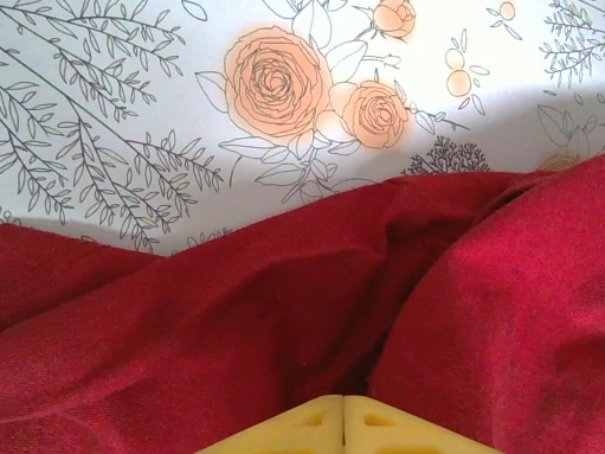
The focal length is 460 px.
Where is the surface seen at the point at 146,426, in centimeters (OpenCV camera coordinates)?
(-4.8, 6.1, 14.1)

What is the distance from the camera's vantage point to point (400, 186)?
0.17 meters

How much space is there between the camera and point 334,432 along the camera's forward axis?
7.3cm

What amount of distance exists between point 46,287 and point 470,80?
0.587 ft

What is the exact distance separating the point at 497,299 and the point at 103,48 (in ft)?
0.48

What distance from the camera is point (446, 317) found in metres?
0.13

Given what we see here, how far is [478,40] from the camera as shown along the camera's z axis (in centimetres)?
19.8

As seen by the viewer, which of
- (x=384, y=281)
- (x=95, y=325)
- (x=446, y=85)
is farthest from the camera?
(x=446, y=85)

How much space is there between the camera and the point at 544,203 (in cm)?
14.4

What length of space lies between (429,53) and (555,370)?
0.13 meters

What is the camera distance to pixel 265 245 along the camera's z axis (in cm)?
15.1

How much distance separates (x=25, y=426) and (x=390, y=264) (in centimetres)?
12.4

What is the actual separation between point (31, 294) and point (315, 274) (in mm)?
85

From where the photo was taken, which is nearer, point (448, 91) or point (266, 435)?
point (266, 435)

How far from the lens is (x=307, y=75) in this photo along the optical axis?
17.4 cm

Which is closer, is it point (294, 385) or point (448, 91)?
point (294, 385)

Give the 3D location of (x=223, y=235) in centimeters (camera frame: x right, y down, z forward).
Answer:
(-2.8, 0.3, 16.7)

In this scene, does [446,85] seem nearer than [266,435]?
No

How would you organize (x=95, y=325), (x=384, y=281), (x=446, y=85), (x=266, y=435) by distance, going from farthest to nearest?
(x=446, y=85) → (x=384, y=281) → (x=95, y=325) → (x=266, y=435)

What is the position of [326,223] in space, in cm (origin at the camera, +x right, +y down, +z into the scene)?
(0.8, -0.1, 15.8)

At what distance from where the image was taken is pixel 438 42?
0.628 ft

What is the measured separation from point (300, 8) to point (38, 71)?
0.09 metres

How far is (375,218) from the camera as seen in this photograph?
6.35 inches
